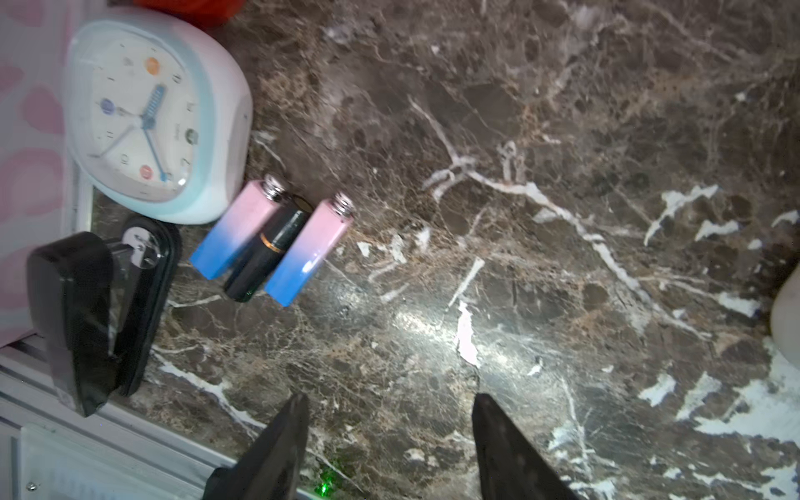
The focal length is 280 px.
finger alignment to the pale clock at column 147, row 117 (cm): 13.1 to the left, 8.0 up
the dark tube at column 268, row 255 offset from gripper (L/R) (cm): 7.8 to the left
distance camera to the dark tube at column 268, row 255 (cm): 17.7
